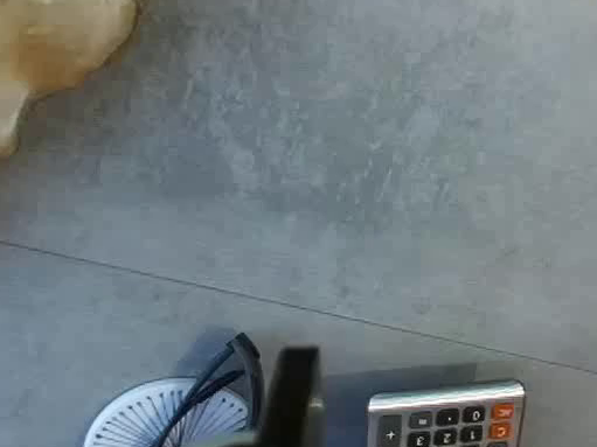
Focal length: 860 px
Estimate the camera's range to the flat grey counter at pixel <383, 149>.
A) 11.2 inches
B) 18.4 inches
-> B)
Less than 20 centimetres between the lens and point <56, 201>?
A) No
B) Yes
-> A)
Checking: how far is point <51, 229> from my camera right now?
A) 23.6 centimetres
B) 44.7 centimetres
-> B)
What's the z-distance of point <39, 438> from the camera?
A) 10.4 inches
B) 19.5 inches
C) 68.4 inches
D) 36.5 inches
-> B)
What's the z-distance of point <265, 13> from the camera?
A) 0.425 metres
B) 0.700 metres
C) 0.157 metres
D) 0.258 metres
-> A)
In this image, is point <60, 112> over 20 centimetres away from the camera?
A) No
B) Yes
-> B)
